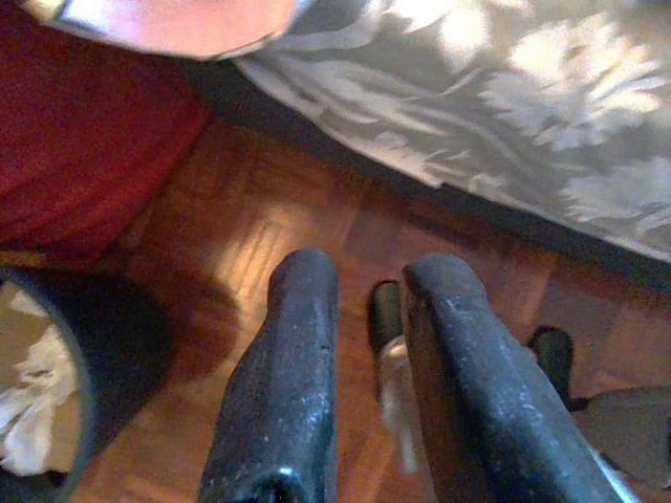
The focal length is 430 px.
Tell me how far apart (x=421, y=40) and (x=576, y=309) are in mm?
546

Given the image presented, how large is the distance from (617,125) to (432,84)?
0.420 feet

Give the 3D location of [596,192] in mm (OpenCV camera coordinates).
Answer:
(228, -50, 365)

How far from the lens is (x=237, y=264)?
65.7cm

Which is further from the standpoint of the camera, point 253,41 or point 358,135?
point 358,135

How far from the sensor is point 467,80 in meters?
0.292

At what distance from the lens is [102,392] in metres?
0.407

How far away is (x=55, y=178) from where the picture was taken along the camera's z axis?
0.453m

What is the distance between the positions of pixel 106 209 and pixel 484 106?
0.488 meters

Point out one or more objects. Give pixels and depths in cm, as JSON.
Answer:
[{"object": "dark bin", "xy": [52, 398], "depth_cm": 48.7}, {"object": "wooden floor", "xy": [262, 220], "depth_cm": 65.8}]

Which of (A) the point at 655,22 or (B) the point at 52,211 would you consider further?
(B) the point at 52,211

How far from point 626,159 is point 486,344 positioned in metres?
0.321

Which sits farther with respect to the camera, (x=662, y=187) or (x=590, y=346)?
(x=590, y=346)

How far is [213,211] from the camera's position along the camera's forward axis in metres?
0.657

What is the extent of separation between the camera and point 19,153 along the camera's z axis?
404 mm

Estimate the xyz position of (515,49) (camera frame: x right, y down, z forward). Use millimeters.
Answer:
(115, -128, 266)

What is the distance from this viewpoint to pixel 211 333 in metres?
0.656

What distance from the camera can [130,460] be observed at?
651mm
